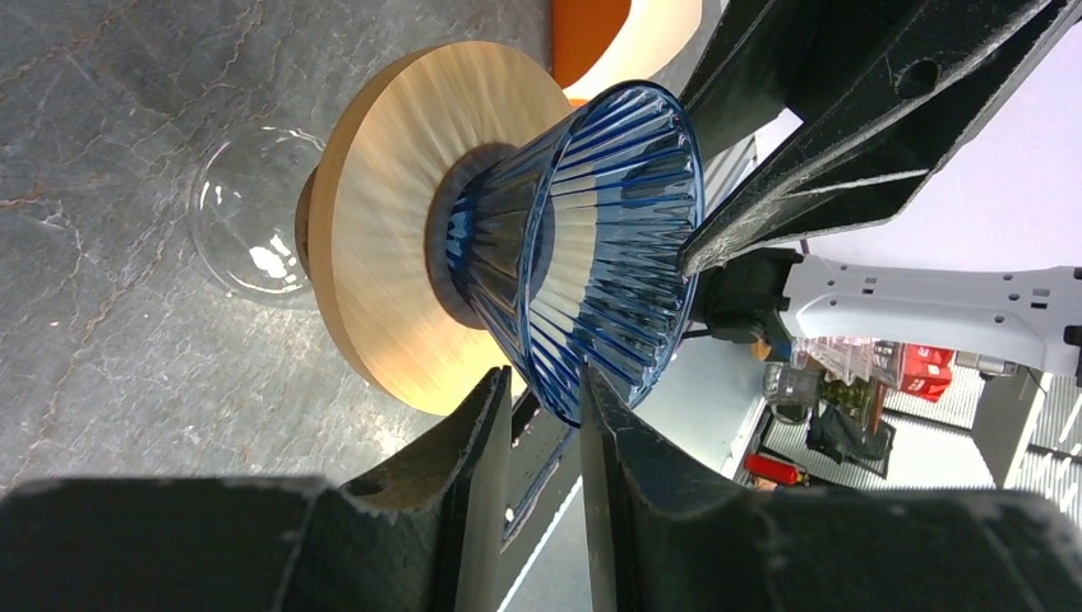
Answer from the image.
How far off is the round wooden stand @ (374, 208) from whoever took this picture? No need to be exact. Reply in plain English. The z-distance from the camera to the round wooden stand @ (374, 208) is 144 mm.
